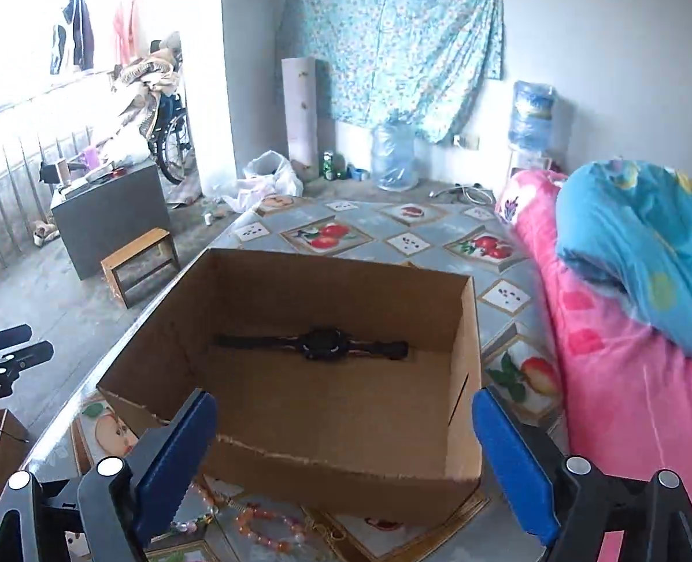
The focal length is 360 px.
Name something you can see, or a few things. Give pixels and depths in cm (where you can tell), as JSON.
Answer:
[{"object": "open cardboard box", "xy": [337, 469], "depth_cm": 16.5}, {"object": "blue quilt", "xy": [672, 261]}, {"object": "black watch", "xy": [322, 346], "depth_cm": 34.2}]

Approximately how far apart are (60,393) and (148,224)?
888 mm

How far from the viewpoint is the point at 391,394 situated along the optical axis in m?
0.304

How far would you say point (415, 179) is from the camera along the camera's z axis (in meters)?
2.083

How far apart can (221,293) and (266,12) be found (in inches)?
84.71

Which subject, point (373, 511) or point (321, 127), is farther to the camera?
point (321, 127)

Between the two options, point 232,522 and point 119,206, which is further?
point 119,206

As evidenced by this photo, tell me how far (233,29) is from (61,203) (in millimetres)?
1227

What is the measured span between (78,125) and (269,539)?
2908 millimetres

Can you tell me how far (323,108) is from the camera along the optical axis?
207.8 cm

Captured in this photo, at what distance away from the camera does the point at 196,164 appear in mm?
1903

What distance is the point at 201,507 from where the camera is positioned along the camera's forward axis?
0.701 ft

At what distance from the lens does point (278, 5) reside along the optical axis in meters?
1.740

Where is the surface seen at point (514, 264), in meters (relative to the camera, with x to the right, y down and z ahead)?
(0.243, -0.026, 0.474)

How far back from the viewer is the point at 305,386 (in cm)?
31.4

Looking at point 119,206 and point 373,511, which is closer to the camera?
point 373,511

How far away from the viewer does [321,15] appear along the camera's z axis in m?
1.735

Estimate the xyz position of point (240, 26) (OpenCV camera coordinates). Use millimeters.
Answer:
(-576, -1404, 1523)
